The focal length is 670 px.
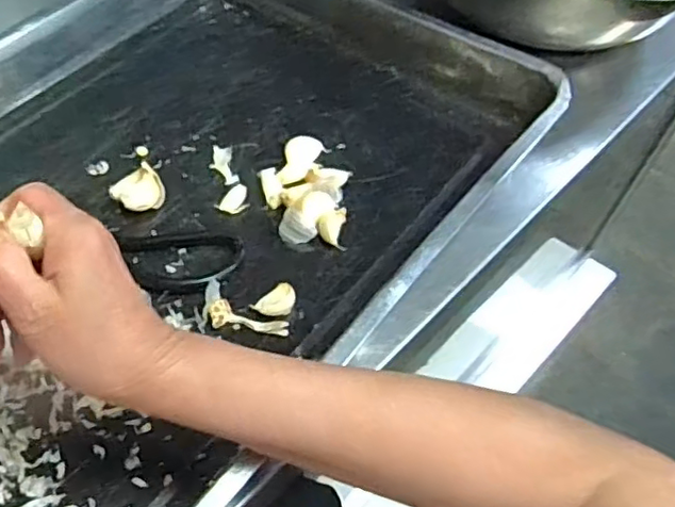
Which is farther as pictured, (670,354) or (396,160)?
(670,354)

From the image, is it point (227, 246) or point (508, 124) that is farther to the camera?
point (508, 124)

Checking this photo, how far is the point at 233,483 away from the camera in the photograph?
32.7 centimetres

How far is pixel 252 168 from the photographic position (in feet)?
1.721

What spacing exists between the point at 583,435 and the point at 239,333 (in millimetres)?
222

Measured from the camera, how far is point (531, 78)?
554 mm

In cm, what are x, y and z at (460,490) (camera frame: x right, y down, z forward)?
(5.5, 10.9, 30.5)

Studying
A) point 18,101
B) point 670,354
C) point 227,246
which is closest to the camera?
point 227,246

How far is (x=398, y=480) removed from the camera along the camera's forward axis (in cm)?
30.9

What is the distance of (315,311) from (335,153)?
152 mm

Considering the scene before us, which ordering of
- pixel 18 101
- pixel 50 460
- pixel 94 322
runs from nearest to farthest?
pixel 94 322 < pixel 50 460 < pixel 18 101

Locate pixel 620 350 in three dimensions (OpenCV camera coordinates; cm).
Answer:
(54.2, 19.9, 137.8)

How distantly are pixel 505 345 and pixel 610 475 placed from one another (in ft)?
3.713

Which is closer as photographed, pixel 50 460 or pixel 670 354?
pixel 50 460

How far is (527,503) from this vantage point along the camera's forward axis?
11.79 inches

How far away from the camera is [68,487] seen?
35.2 cm

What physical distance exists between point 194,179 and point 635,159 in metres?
0.884

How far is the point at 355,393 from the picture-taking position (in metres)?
0.307

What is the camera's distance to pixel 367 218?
504 mm

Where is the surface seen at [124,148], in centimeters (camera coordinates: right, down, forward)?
(-17.0, -8.1, 52.9)

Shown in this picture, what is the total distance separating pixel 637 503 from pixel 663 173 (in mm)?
1372

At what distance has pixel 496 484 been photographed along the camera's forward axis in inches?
11.88

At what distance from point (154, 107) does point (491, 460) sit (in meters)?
0.397
